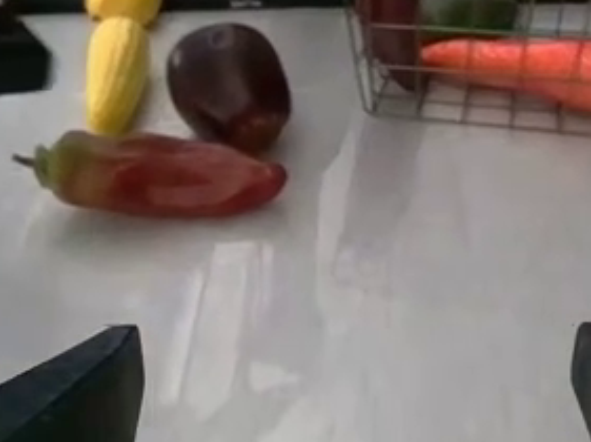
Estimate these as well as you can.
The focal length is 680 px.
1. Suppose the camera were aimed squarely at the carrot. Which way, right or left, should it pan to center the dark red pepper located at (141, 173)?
Left.
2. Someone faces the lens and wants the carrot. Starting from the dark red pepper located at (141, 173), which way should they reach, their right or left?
Left.
